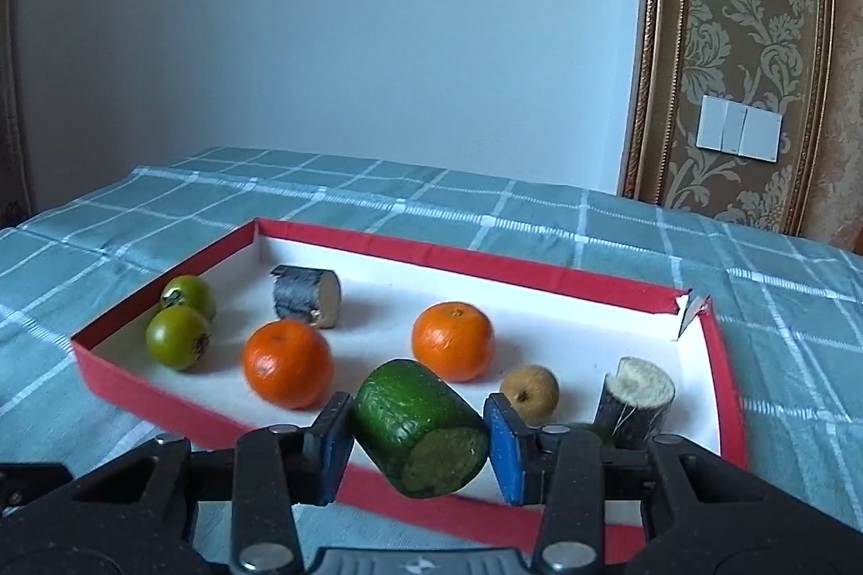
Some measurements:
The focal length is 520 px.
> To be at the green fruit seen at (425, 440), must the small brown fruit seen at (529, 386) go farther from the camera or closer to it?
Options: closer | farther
closer
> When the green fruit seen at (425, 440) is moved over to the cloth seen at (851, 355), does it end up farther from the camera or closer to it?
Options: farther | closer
farther
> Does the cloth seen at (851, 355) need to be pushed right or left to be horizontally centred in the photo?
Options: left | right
left
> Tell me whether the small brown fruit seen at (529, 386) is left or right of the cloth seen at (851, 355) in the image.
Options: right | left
left
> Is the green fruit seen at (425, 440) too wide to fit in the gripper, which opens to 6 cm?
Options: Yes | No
No
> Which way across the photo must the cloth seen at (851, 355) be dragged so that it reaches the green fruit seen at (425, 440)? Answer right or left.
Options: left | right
left
